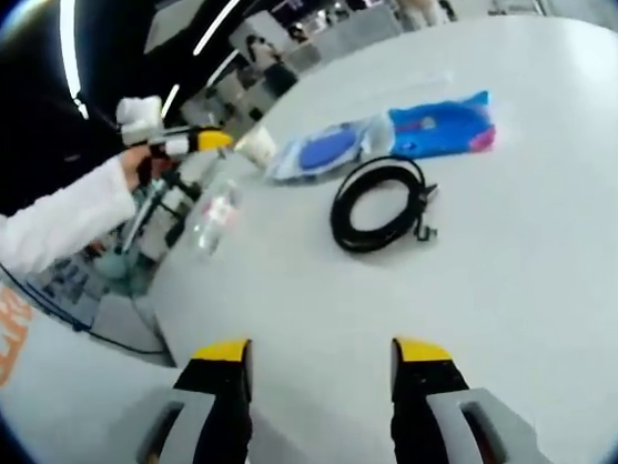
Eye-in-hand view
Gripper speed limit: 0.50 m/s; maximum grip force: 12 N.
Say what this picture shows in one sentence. It shows a wide-angle view from a gripper over a white table with a coiled black cable, a plastic bottle and a blue packet on it.
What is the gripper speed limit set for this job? The gripper speed limit is 0.50 m/s.
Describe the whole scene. A gripper with two yellow-tipped black fingers points at a white table holding a coiled black cable, a clear plastic bottle and a blue and clear packet. On the left, an arm in a white sleeve holds a device with a yellow tip. Behind the table is a busy indoor space with strip lights on a dark ceiling and a few people in the distance.
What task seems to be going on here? Someone seems to be using hand-held grippers to handle items on a white table.
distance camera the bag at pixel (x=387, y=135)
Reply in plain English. The bag at pixel (x=387, y=135) sits 26 cm from the camera.
